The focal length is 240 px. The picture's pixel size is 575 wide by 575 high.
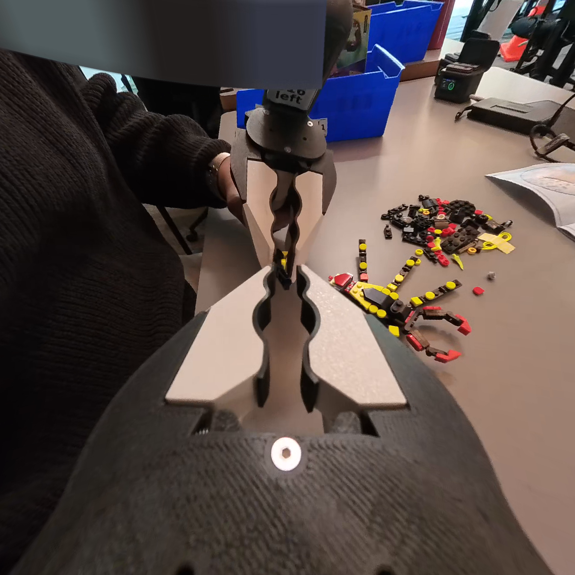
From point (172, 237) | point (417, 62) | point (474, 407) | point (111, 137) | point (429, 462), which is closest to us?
point (429, 462)

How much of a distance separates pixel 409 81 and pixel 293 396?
86.4 centimetres

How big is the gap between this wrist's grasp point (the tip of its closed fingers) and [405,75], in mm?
833

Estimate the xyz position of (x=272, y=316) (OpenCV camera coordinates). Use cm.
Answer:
(-1.6, 3.0, 25.4)

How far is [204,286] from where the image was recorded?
0.949ft

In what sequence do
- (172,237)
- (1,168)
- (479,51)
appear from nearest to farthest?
(1,168)
(479,51)
(172,237)

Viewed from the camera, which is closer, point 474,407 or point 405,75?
point 474,407

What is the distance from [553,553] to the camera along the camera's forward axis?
0.14 metres

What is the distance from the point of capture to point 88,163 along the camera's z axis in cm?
21.5

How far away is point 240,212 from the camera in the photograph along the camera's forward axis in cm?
23.6

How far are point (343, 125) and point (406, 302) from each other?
39.0 centimetres

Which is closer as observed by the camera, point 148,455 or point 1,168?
point 148,455

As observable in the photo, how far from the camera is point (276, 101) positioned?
0.21m

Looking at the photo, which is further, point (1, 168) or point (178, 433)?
point (1, 168)

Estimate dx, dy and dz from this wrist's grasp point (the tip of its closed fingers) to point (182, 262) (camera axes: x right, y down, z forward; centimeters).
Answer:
(-16.0, -2.3, 21.7)

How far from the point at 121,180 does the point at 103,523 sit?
0.34 m

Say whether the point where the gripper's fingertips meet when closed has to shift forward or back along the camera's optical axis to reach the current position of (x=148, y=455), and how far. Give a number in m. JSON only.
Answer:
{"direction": "back", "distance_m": 0.100}

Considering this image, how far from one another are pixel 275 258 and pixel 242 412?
0.12 meters

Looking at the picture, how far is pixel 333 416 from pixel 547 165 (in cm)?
50.4

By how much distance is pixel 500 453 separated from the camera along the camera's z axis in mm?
166

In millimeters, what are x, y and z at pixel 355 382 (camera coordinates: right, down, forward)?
(19, 27, 69)

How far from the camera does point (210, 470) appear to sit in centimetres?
4.7

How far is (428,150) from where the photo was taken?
0.43 m

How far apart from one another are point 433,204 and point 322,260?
17.7 centimetres

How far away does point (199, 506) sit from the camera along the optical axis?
4.3 cm

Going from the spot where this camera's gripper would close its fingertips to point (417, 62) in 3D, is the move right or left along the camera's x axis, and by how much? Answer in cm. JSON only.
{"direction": "right", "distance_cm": 35.3}

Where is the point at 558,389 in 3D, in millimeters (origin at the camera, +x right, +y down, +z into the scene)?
(208, 78, 185)
